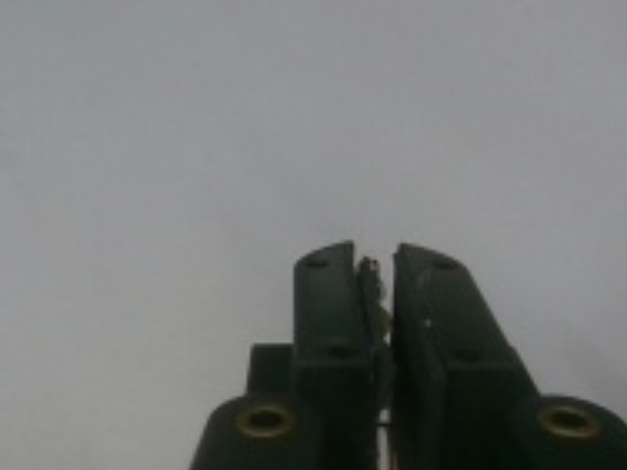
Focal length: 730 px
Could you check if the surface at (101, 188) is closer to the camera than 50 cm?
Yes.
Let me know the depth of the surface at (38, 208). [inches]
It's 11.0 in away.
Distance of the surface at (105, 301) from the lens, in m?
0.256 m from the camera.
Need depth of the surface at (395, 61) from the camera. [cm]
About 32.7 cm.
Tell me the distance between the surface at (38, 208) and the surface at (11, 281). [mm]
Approximately 33 mm.
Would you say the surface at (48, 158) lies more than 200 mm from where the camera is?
Yes.
